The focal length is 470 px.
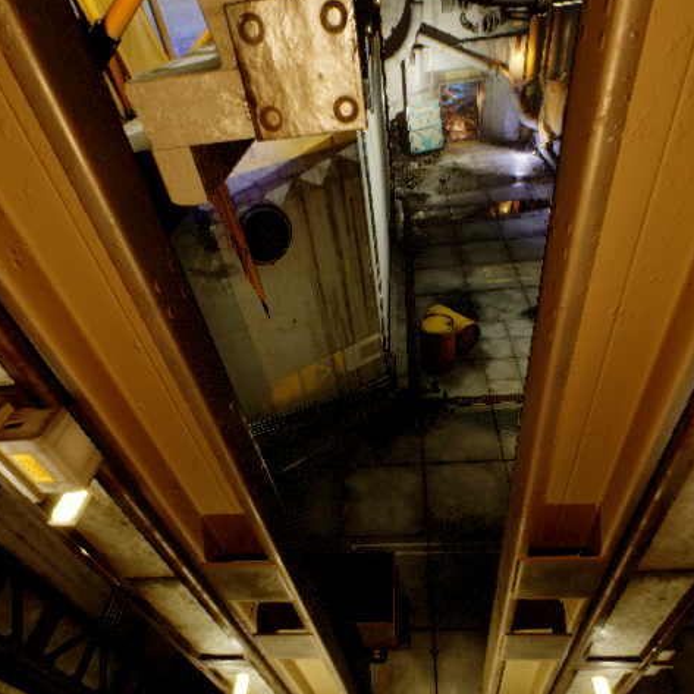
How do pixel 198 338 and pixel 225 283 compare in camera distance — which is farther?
pixel 225 283

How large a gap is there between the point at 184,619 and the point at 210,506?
56.9 inches

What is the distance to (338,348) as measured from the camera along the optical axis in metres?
8.48

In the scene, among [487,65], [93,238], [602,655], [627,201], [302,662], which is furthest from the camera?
[487,65]

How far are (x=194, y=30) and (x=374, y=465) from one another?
6.99 metres

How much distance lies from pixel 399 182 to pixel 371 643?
1824cm

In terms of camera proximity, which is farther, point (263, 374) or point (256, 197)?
point (263, 374)

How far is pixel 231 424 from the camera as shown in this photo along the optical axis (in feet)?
6.62

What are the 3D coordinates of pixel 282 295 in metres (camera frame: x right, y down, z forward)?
(-0.98, -0.76, 7.39)

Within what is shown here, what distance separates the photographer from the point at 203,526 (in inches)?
102

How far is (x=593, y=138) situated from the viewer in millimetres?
1135

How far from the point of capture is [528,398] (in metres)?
1.87

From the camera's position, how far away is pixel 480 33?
20554 millimetres

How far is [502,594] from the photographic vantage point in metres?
2.76

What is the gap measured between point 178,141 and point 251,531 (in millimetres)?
2014

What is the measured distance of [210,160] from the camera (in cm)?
228

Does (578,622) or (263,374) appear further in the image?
(263,374)

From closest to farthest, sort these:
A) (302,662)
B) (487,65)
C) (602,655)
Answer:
(602,655) < (302,662) < (487,65)

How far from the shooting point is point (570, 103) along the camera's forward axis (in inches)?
50.6

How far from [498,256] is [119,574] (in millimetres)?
13869

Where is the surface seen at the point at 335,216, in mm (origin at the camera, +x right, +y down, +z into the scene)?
(-158, -1917, 7234)

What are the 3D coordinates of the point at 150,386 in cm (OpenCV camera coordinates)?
(-82, 17, 199)

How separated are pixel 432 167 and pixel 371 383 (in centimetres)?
1543
